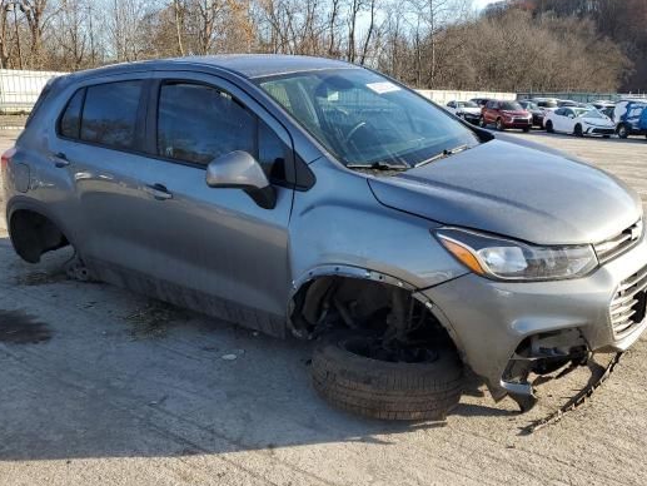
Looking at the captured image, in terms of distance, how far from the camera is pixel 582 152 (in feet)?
68.2

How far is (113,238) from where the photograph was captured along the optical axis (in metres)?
4.33

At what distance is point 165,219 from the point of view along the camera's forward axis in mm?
3910

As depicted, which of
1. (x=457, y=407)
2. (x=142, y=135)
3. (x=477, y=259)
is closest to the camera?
(x=477, y=259)

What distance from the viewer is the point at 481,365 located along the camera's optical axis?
2865 millimetres

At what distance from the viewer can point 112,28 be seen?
45.1 meters

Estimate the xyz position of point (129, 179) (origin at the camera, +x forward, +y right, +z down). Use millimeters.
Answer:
(4082, -1213, -395)

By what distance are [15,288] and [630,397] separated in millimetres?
4598

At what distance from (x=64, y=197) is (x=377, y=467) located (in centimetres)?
302

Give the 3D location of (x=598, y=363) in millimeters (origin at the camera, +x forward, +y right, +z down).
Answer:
(3503, 1524, 668)

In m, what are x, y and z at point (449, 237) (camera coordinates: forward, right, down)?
(2.83, 0.56, -0.02)

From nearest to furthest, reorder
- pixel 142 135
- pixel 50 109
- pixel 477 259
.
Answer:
pixel 477 259 < pixel 142 135 < pixel 50 109

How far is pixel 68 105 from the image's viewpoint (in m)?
4.72

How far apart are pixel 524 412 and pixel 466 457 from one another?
18.6 inches

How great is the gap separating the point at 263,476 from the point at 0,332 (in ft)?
8.30

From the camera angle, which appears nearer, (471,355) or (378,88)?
(471,355)

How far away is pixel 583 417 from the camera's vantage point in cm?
318

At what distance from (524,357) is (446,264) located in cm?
54

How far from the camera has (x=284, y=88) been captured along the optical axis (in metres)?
3.70

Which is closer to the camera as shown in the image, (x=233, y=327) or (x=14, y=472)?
(x=14, y=472)

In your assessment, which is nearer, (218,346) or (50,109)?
(218,346)

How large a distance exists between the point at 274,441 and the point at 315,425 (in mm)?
236

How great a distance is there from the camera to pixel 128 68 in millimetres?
4378
